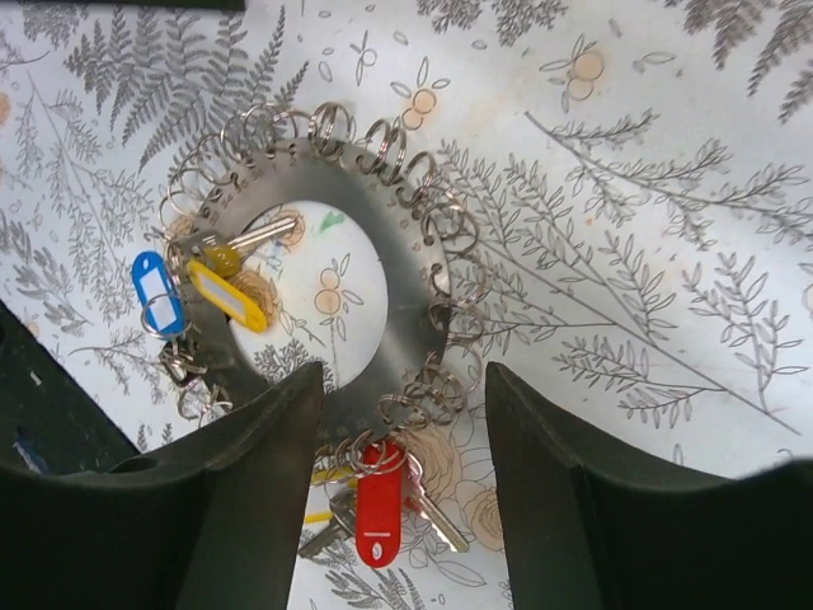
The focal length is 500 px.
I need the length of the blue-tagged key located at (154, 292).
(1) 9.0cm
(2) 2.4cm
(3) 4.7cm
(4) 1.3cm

3

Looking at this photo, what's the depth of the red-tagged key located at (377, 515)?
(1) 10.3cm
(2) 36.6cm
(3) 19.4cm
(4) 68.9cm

3

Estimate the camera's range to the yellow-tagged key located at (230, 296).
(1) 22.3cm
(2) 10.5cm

1

